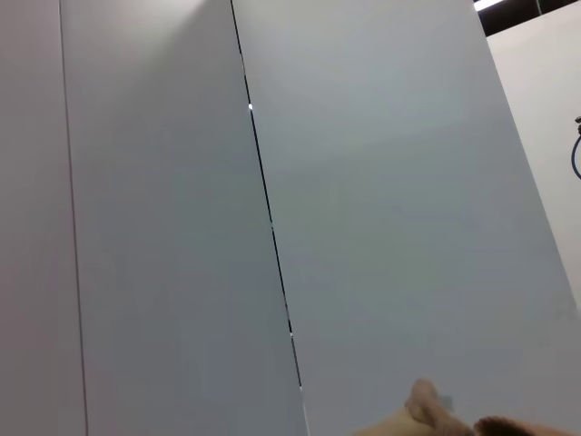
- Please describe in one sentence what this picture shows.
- The picture shows a tilted, upward view of tall, smooth, pale grey panels separated by narrow seams, with blurred tan and brown shapes at the lower right edge and a bright light in the upper right corner.
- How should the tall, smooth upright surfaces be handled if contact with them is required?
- Gently, with light pressure, avoiding scratches.
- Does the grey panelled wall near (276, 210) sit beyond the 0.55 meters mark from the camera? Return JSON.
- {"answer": true}
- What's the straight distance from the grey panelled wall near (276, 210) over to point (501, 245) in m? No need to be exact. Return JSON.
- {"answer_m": 0.37}
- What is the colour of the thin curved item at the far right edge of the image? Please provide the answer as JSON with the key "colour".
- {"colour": "blue"}
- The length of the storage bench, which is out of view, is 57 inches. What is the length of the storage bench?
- The storage bench is 57 inches long.
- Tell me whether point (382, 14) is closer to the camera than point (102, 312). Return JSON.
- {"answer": false}
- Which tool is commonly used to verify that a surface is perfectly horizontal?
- A spirit level.
